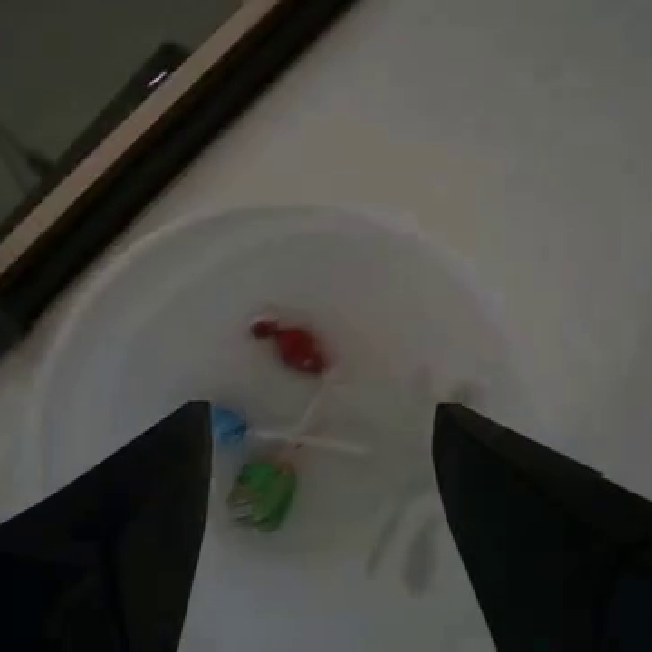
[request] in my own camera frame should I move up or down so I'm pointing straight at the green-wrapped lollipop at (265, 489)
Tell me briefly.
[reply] In the picture, down.
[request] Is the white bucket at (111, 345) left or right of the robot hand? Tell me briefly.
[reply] Left for the white bucket at (111, 345).
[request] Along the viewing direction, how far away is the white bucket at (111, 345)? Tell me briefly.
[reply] Roughly 0.284 meters.
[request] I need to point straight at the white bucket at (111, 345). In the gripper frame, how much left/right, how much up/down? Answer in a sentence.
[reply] Move 0.091 meters to the left and 0.048 meters down.
